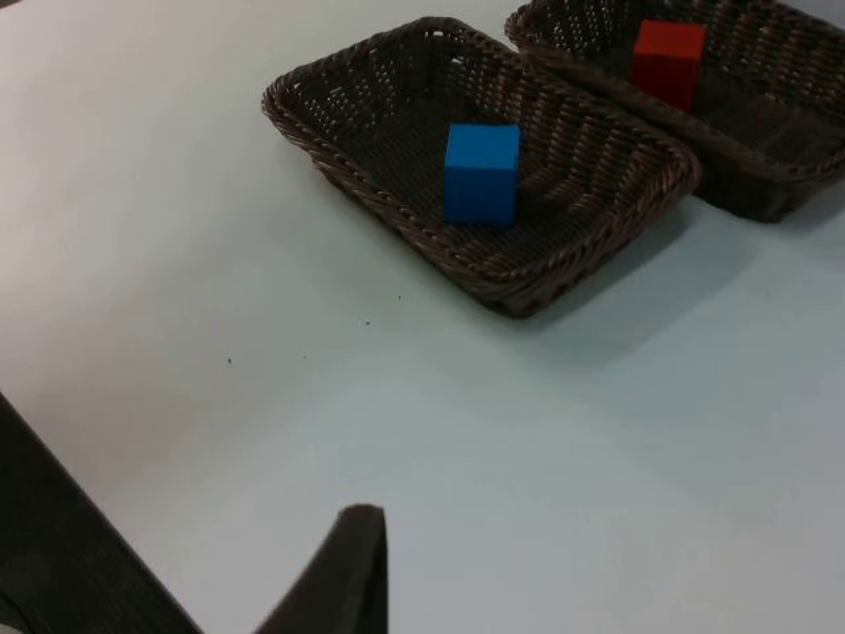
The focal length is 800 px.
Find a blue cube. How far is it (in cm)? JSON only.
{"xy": [482, 152], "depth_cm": 55.0}
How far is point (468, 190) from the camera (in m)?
0.555
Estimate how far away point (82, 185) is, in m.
0.645
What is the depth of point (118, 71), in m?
0.759
